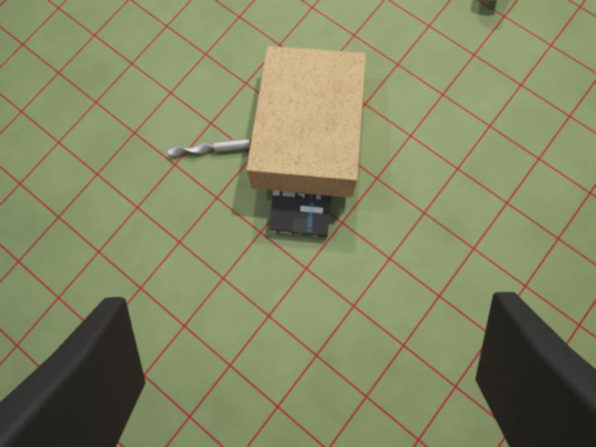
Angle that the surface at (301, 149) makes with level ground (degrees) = 8
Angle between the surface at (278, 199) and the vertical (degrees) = 90
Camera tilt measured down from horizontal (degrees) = 79
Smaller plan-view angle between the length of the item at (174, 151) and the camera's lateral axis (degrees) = 5
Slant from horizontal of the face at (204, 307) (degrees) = 0
